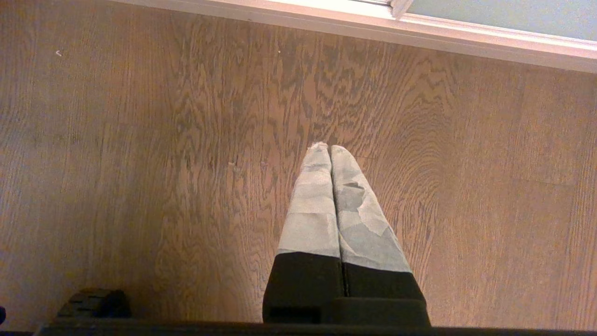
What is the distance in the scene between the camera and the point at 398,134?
598 millimetres

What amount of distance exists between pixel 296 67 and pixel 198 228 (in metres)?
0.375

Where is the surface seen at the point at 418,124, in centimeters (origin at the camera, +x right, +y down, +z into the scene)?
(23.7, -9.2, 59.8)

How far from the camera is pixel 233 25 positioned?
1.889 ft

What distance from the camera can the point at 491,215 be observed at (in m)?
0.616

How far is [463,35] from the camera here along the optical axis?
1.689ft

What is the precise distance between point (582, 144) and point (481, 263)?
1.066 feet

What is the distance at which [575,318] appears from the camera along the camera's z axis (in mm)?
630

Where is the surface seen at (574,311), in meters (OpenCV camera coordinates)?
(0.584, 0.300, 0.630)

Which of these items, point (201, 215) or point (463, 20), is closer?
point (463, 20)

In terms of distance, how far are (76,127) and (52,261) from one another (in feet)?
0.898

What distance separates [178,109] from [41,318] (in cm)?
50.1

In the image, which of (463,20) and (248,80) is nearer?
(463,20)

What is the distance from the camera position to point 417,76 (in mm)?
591

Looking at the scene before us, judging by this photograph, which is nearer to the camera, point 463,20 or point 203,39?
point 463,20

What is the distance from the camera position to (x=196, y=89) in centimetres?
58.2

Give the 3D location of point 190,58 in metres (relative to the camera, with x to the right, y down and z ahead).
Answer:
(-0.215, -0.218, 0.578)

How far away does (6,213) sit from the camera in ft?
1.923

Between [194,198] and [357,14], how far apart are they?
45.6cm

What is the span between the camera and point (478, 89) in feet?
1.960

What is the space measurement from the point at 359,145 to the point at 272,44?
262mm
